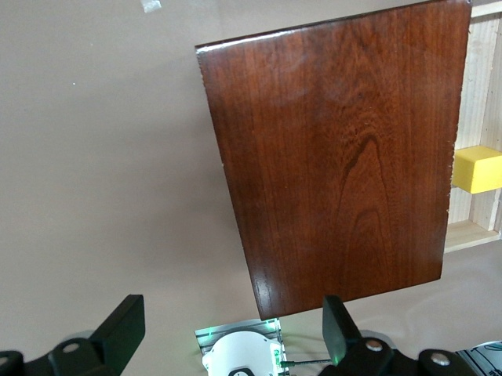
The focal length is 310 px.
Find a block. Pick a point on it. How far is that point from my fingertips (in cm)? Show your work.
Where the fingertips would meet: pixel (234, 306), depth ≈ 16.4 cm
Block: pixel (478, 164), depth ≈ 39.8 cm
Forward = object depth − fingertip depth = 39.8 − 16.4 = 23.4 cm
Right of the fingertips ≈ 30.9 cm
Down from the fingertips ≈ -9.8 cm
Distance = √(forward² + right² + down²) = √(23.4² + 30.9² + (-9.8)²) = 40.0 cm
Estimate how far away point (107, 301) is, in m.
0.61
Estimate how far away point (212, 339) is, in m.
0.70
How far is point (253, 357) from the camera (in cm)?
63.9
